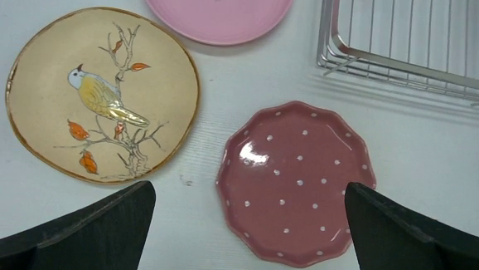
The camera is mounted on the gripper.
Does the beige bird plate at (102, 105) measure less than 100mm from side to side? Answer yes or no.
No
